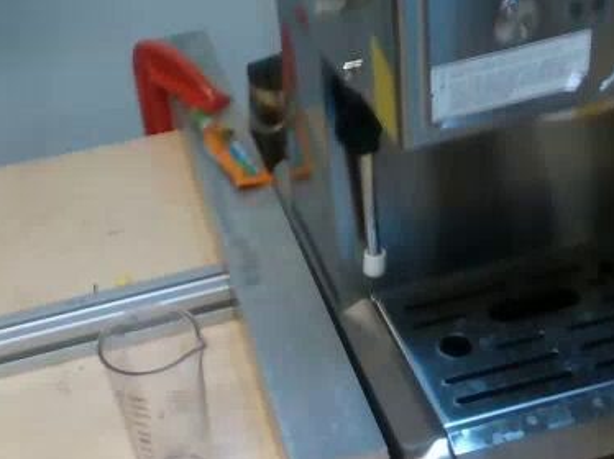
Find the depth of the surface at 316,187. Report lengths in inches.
24.5 in.
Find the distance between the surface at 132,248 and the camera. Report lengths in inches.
30.2 in.
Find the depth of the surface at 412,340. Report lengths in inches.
22.6 in.
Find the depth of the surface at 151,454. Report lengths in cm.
53.2 cm.
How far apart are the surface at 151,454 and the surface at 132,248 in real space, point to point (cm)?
26.3 cm.
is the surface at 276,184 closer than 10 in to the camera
No.
